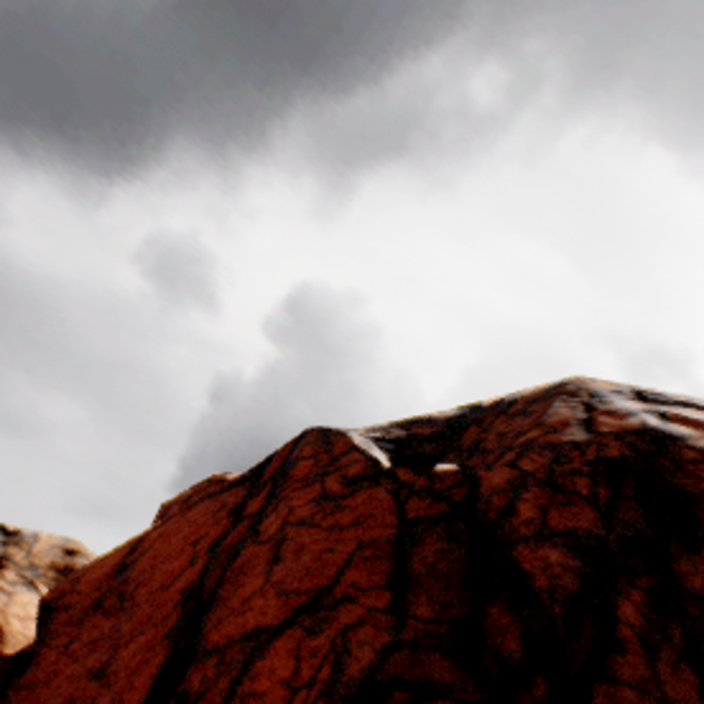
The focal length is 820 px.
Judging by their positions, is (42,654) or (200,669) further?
(42,654)

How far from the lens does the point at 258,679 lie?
875 cm

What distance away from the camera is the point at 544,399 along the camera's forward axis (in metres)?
13.4

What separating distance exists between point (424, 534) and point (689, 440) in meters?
3.71

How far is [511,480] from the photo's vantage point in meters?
10.5

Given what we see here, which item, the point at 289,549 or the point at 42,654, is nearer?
the point at 289,549

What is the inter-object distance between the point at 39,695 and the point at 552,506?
7836 millimetres

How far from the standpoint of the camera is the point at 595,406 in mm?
12381

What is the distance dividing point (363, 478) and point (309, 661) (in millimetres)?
3254

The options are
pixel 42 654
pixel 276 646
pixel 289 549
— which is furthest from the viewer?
pixel 42 654

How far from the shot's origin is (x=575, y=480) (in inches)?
414

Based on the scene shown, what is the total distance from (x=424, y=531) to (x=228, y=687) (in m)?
2.97

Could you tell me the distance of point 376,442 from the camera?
45.0 ft

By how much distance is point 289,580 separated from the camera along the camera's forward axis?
1008 centimetres

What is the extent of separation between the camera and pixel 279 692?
8.47 metres

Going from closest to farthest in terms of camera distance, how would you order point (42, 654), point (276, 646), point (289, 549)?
1. point (276, 646)
2. point (289, 549)
3. point (42, 654)

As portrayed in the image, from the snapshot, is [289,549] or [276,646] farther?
[289,549]

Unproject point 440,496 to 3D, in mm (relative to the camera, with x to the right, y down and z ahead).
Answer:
(1024, 1804, 10701)

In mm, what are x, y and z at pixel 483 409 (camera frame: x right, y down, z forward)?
(2136, 969, 14671)

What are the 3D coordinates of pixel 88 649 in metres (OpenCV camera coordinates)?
(-4.07, 4.55, 12.15)

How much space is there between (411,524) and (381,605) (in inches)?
60.2

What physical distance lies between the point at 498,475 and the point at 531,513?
834 mm

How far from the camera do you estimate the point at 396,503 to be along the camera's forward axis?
35.5 feet
